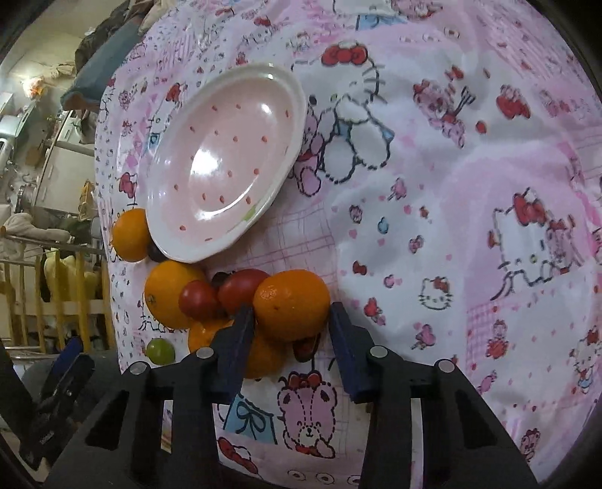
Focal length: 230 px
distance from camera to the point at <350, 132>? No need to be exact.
That's 133 mm.
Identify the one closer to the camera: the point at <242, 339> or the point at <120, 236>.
It looks like the point at <242, 339> is nearer.
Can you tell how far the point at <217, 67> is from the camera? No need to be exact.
Around 215 mm.
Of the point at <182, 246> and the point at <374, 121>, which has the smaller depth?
The point at <374, 121> is the nearer one.
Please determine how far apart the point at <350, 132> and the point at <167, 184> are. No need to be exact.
The distance is about 201 mm.
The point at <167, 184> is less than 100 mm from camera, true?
Nope
